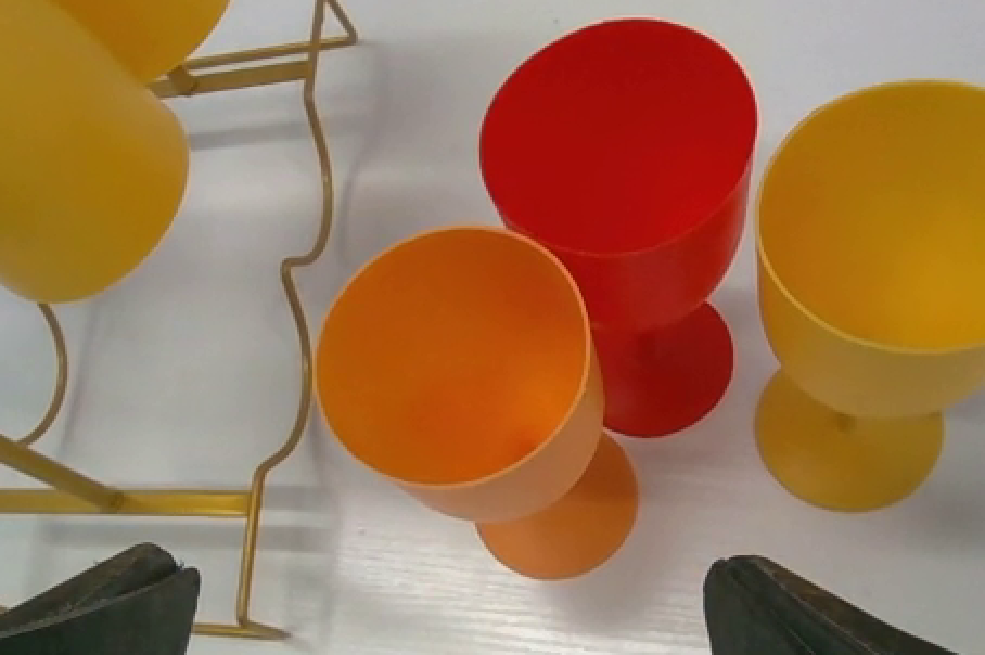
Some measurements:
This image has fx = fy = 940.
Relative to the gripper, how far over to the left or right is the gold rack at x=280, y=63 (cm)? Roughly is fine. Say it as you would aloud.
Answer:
Left by ten centimetres
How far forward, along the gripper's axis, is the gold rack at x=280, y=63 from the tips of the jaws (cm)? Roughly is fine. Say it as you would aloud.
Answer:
Forty-one centimetres
